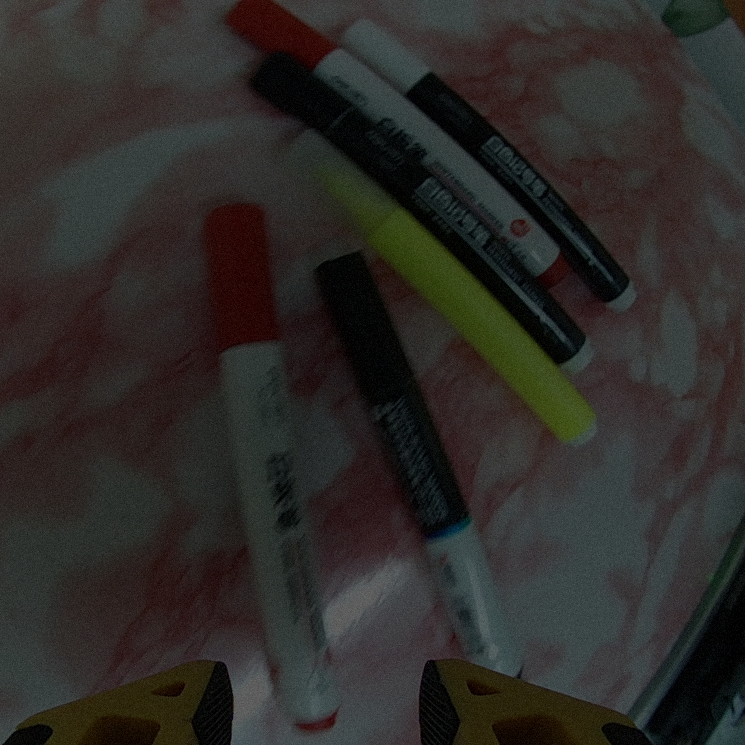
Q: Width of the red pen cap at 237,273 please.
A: around 1.7 cm
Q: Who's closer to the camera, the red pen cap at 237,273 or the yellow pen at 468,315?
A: the red pen cap
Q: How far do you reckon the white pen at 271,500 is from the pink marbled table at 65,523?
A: around 5.5 cm
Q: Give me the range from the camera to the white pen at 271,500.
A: around 13.0 cm
